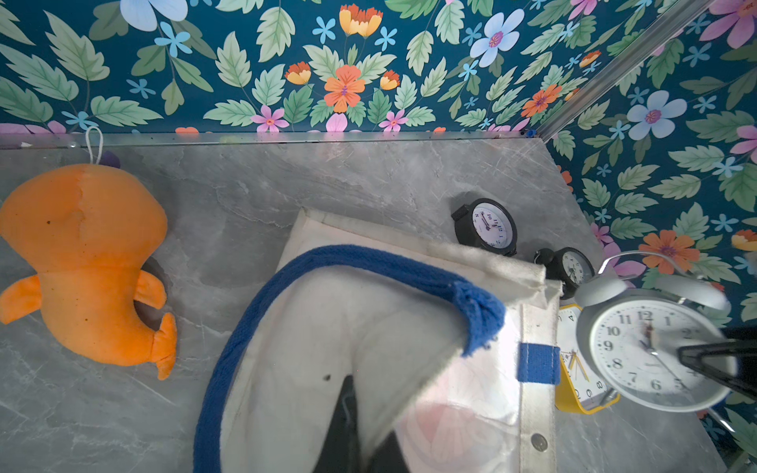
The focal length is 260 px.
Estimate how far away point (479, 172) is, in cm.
58.7
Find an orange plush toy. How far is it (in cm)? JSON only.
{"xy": [86, 262], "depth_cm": 25.5}
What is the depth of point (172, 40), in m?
0.32
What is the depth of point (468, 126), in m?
0.63
